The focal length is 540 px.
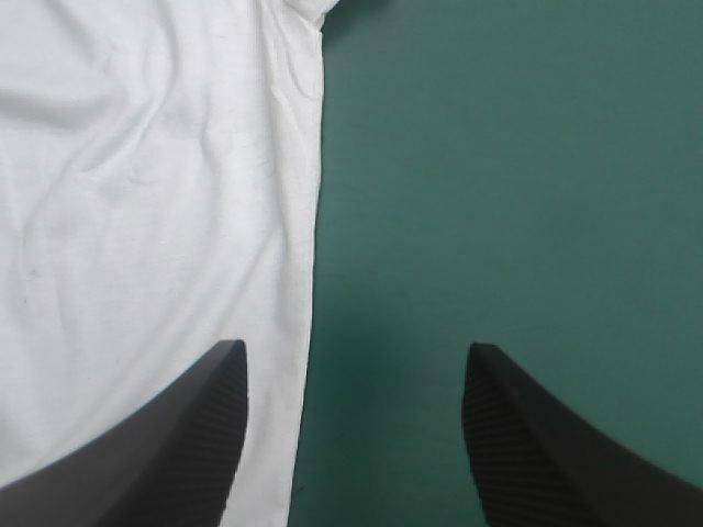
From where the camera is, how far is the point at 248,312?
27.9 cm

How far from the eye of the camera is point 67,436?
0.268 meters

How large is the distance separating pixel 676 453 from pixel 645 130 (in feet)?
0.557

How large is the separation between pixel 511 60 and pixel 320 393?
209 mm

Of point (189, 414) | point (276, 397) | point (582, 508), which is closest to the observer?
point (582, 508)

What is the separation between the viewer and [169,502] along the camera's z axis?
75mm

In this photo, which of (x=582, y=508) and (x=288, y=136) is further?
(x=288, y=136)

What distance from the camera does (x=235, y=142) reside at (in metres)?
0.290

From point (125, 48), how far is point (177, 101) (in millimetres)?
42

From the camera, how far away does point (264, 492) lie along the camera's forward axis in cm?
26.7

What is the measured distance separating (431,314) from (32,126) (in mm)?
233

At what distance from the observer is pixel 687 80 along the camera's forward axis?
30.6cm

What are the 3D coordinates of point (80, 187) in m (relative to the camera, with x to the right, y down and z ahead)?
(-0.141, -0.027, 0.287)

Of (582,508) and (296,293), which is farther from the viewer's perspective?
(296,293)

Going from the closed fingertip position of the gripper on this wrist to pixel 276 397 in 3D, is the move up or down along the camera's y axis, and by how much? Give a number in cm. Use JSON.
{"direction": "down", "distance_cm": 4.8}

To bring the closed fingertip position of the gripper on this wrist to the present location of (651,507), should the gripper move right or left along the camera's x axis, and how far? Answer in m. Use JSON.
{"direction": "right", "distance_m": 0.034}

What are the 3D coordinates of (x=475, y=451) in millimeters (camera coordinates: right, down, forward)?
(26, 44, 112)

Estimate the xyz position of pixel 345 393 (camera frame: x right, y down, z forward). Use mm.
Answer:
(-2, 79, 275)

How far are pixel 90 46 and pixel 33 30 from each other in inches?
1.29

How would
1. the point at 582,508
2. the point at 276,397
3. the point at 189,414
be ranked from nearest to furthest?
the point at 582,508, the point at 189,414, the point at 276,397

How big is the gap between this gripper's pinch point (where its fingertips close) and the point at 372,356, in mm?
159

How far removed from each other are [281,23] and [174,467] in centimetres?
26.6

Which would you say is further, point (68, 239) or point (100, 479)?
point (68, 239)

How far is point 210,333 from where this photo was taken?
0.277 meters

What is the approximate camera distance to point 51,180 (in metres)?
0.287

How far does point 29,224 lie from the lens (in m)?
0.283

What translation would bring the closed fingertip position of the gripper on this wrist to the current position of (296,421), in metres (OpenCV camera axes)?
(-0.028, 0.059, 0.150)
